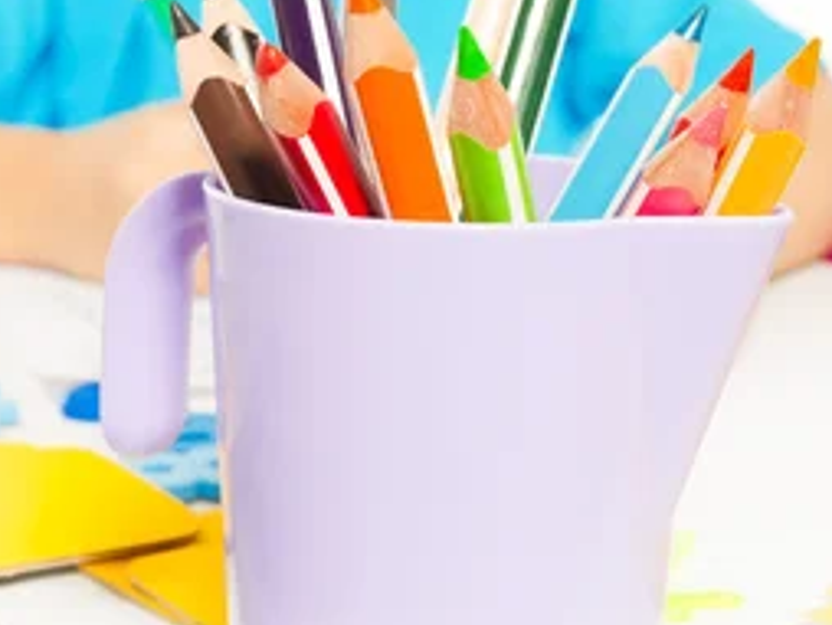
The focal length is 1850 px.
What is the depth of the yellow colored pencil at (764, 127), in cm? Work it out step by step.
Edge pixels: (815, 37), (739, 216)
Physical size across the line of sight ≈ 2.9 cm
Size in pixels = √((815 − 739)² + (216 − 37)²) = 194 px
Depth = focal length × physical size ÷ size in pixels = 1850 × 2.9 ÷ 194 = 27.7 cm
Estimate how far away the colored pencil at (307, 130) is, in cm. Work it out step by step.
Edge pixels: (262, 44), (356, 217)
Physical size across the line of sight ≈ 2.8 cm
Size in pixels = √((356 − 262)² + (217 − 44)²) = 197 px
Depth = focal length × physical size ÷ size in pixels = 1850 × 2.8 ÷ 197 = 26.3 cm
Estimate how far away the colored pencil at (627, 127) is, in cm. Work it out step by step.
Edge pixels: (701, 7), (572, 222)
Physical size across the line of sight ≈ 3.8 cm
Size in pixels = √((701 − 572)² + (222 − 7)²) = 251 px
Depth = focal length × physical size ÷ size in pixels = 1850 × 3.8 ÷ 251 = 28.0 cm
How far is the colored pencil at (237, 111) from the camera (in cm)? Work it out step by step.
Edge pixels: (178, 5), (283, 209)
Physical size across the line of sight ≈ 3.3 cm
Size in pixels = √((283 − 178)² + (209 − 5)²) = 229 px
Depth = focal length × physical size ÷ size in pixels = 1850 × 3.3 ÷ 229 = 26.7 cm
